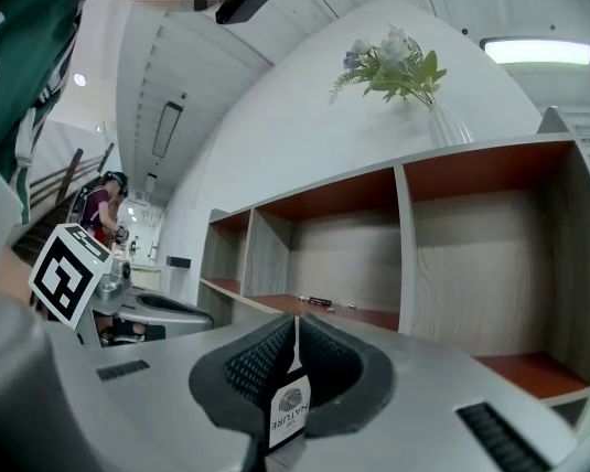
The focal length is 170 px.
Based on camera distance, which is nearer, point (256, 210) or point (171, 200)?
point (256, 210)

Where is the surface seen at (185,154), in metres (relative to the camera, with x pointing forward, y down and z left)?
(2.352, -1.363, 1.862)

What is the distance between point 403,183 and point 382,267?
171mm

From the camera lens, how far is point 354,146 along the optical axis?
382 mm

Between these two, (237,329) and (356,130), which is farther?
(356,130)

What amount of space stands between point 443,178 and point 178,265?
142.6 cm

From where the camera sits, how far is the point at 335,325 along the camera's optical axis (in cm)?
8.6

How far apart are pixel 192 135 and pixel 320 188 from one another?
2.663m

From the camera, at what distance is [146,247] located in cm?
373.0

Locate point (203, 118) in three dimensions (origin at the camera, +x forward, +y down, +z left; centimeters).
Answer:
(170.5, -150.6, 118.7)

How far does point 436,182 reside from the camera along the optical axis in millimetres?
194

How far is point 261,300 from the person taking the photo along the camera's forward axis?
326 millimetres

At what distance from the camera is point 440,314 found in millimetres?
204

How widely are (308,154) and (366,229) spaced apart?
315 millimetres

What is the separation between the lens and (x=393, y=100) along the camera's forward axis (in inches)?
12.62

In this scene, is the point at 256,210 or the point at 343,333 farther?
the point at 256,210

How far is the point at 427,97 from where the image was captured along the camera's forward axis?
0.184m

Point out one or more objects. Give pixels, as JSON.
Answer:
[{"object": "small white printed tag", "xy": [290, 409]}]
